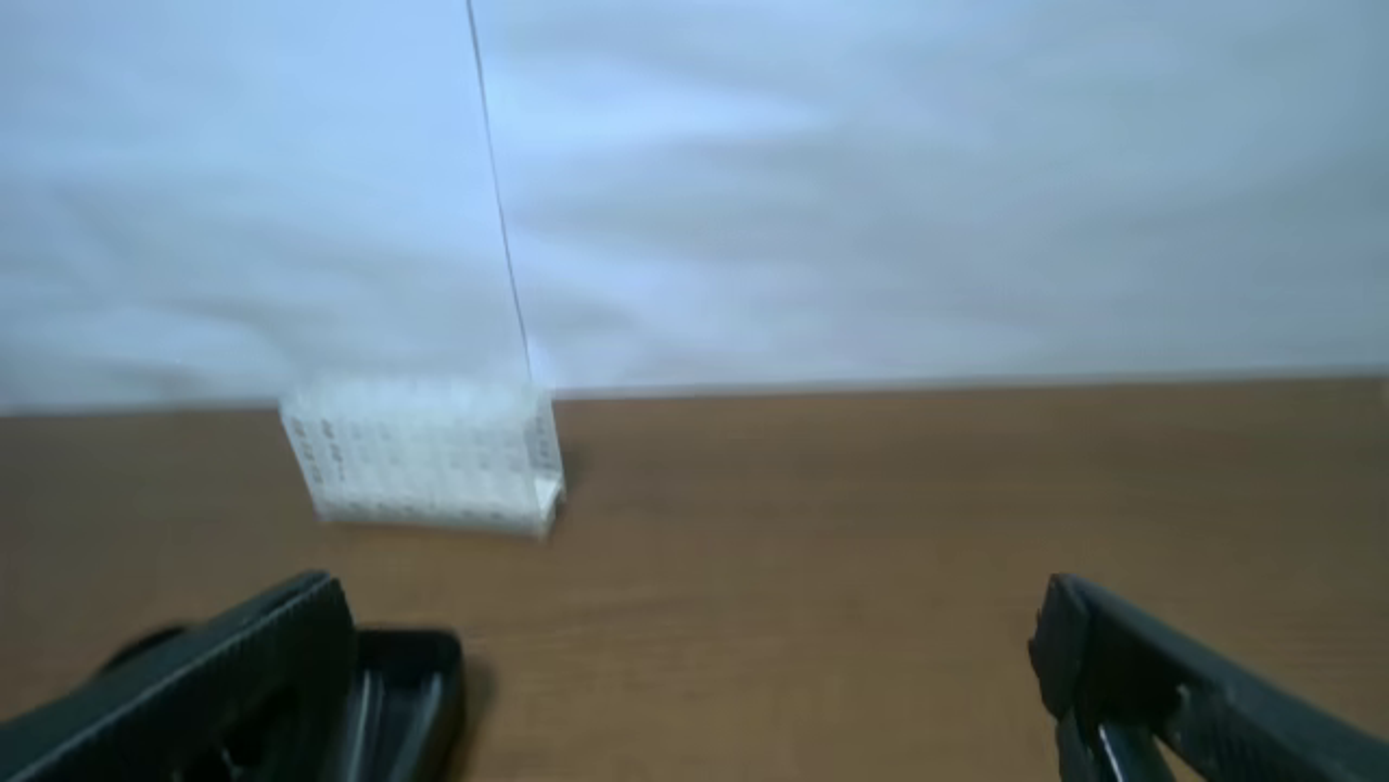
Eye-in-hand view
Q1. In this image, is the rack narrower than 7 inches? True or false?
A1. true

Q2. For this photo, is the tray or the rack closer to the camera?
A2. The closer one is the tray.

Q3. how far is the rack at (424, 459) from the tray at (415, 685) in real life
A3. About 6.4 inches apart.

Q4. What's the physical length of the rack?
A4. Probably 7.3 inches.

